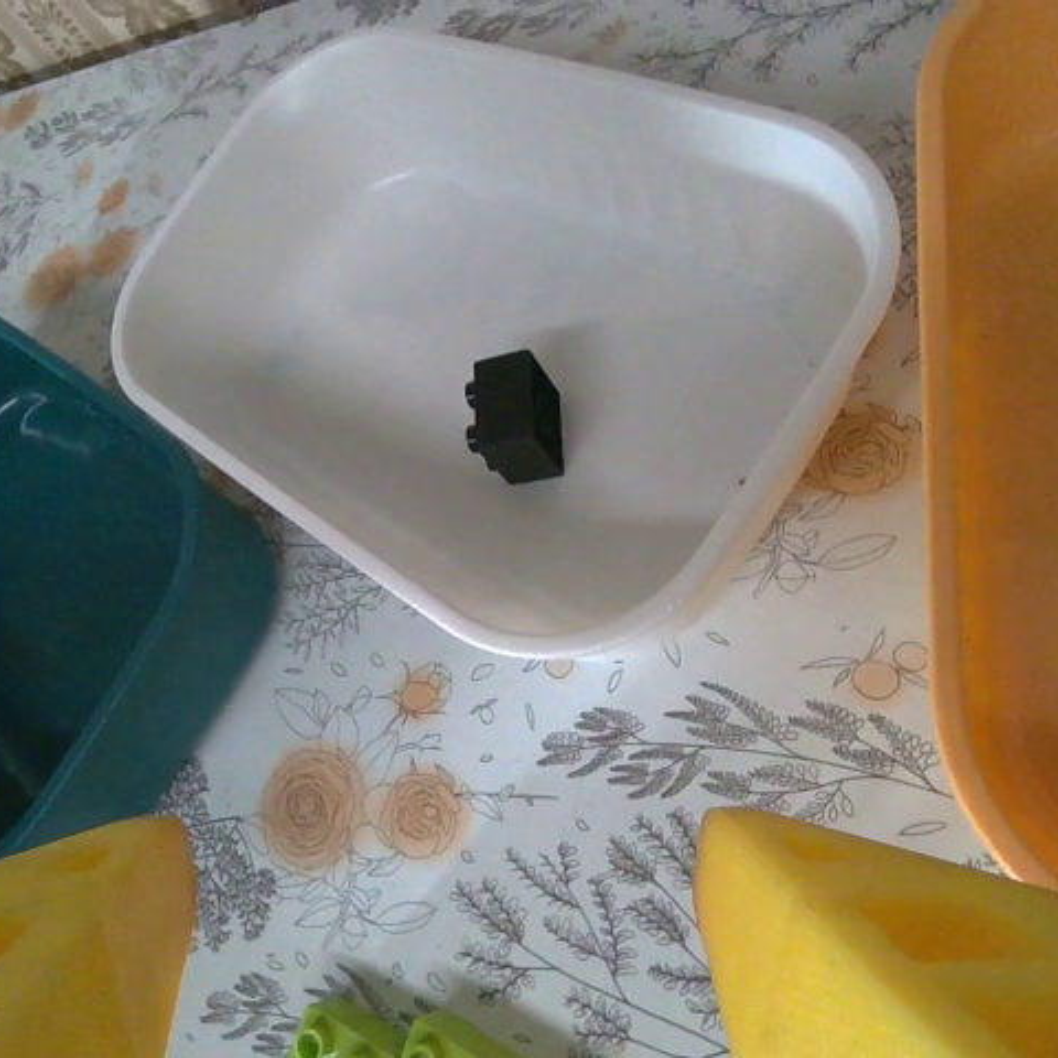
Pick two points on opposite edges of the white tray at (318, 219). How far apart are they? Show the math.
True size ≈ 16.3 cm
Opposite edges: (337, 554), (669, 86)
Apparent size = sqrt((669 - 337)^2 + (554 - 86)^2) = 574 px
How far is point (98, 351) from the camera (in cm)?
42.3
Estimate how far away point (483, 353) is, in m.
0.319
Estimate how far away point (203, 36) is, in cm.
47.6
